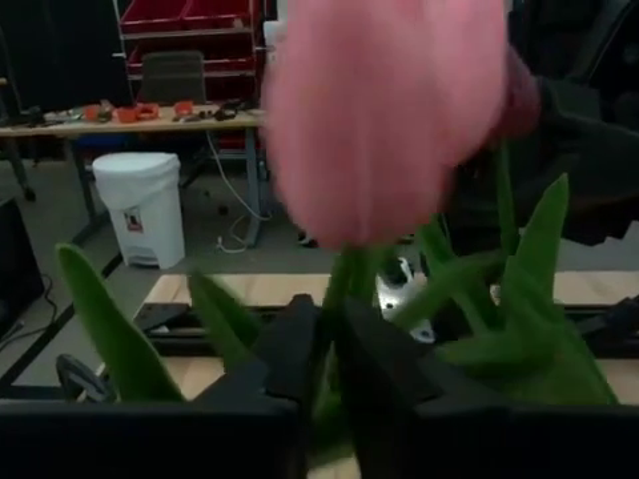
What's the depth of pixel <234, 257> in this frame, in m?
Answer:
That's 2.50 m.
What's the depth of pixel <161, 107> in this frame, in m?
Answer:
That's 2.70 m.
What's the depth of pixel <175, 41> in this frame, in m?
Answer:
That's 3.24 m.
What's the depth of pixel <224, 89> in this frame, in m?
Answer:
That's 3.28 m.
What's the depth of pixel <111, 25> in this frame, in m?
Answer:
That's 3.34 m.
What's the depth of pixel <40, 375> in this frame, in m?
Answer:
That's 1.61 m.
Estimate the real-world distance between pixel <197, 71> and pixel <161, 107>. (in m)
Answer:
Around 0.41 m, point to point.
